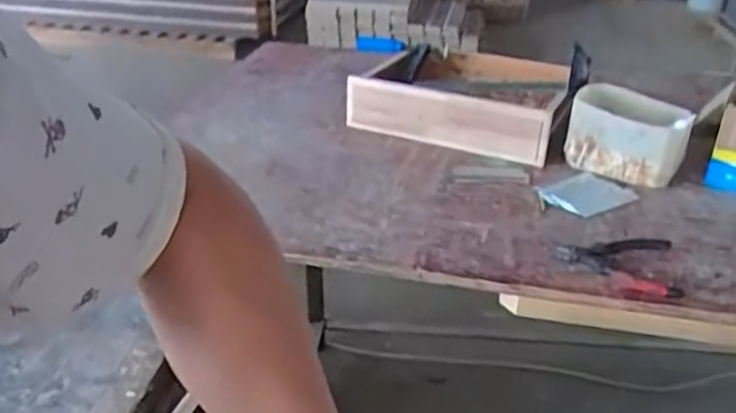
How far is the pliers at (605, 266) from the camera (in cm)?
90.3
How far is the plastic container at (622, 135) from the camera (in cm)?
112.1
